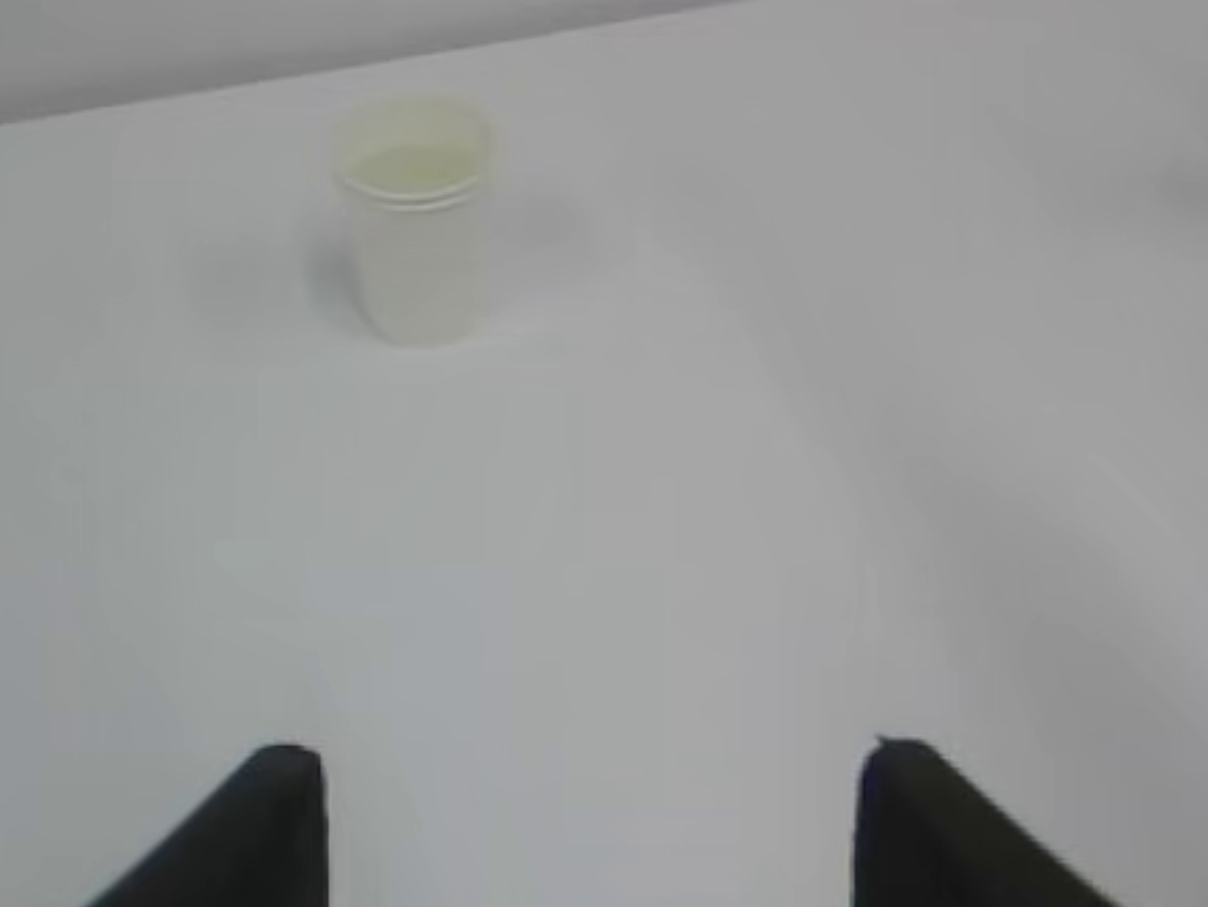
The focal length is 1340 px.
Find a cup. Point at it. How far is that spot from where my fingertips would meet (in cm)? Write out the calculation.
Where the fingertips would meet: at (598, 887), depth ≈ 12.0 cm
Cup: at (412, 157), depth ≈ 54.6 cm
Forward = object depth - fingertip depth = 54.6 - 12.0 = 42.6 cm
Right of the fingertips ≈ -6.6 cm
Down from the fingertips ≈ -17.0 cm
Total distance = √(forward² + right² + down²) = √(42.6² + (-6.6)² + (-17.0)²) = 46.3 cm
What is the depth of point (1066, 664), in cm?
45.5
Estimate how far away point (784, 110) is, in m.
0.69
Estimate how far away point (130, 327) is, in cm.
58.1
